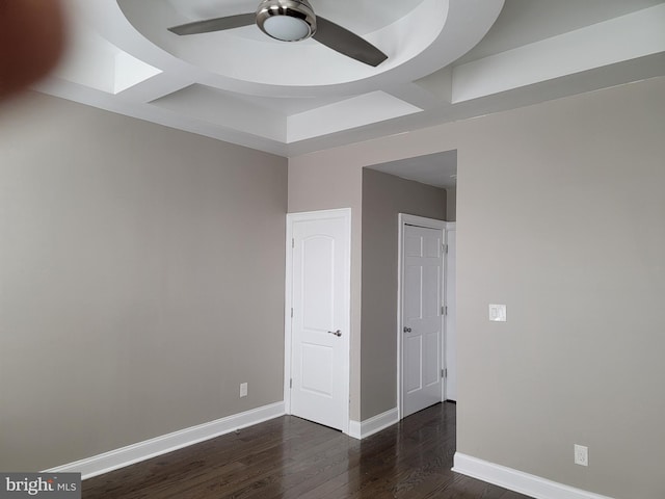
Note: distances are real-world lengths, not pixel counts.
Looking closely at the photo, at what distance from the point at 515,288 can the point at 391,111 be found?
1511 millimetres

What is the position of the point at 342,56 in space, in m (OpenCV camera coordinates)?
(0.06, -1.14, 2.88)

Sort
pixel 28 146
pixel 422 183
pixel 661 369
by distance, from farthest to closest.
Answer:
1. pixel 422 183
2. pixel 661 369
3. pixel 28 146

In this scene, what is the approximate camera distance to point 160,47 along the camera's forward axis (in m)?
2.45

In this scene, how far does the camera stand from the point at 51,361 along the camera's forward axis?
10.0 feet

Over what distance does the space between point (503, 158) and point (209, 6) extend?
2.06 metres

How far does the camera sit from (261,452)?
3693mm

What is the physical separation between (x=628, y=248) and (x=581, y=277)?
298 millimetres

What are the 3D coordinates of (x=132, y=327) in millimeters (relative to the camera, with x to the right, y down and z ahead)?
(-1427, 560, 3469)

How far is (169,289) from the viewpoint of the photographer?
3697 mm

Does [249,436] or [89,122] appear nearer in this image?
[89,122]

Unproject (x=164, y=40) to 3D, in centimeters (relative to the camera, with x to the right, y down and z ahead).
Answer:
(-85, -106, 247)

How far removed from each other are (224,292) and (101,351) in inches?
42.5

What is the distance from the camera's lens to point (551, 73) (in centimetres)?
279

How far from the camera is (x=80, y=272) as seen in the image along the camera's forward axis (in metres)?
3.21

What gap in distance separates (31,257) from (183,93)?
1510 mm

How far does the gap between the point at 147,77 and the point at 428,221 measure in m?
2.99

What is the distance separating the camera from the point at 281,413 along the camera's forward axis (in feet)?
14.9

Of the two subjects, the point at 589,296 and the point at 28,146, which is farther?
the point at 589,296

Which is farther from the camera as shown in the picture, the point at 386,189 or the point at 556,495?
the point at 386,189

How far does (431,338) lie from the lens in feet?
16.3

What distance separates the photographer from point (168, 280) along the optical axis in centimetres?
369

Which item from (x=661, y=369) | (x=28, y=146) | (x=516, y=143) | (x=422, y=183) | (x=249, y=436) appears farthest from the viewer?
(x=422, y=183)
